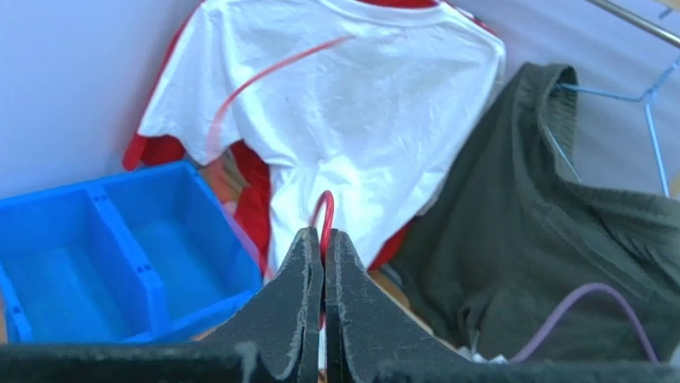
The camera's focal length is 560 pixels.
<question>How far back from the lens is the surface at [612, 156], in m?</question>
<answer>0.721</answer>
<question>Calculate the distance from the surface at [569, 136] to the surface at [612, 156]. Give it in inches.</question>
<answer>3.4</answer>
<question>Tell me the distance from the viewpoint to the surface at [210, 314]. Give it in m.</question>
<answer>0.737</answer>
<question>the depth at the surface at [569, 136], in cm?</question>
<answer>67.9</answer>
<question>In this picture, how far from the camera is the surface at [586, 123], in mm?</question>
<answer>734</answer>
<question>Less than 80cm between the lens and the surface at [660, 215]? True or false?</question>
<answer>true</answer>
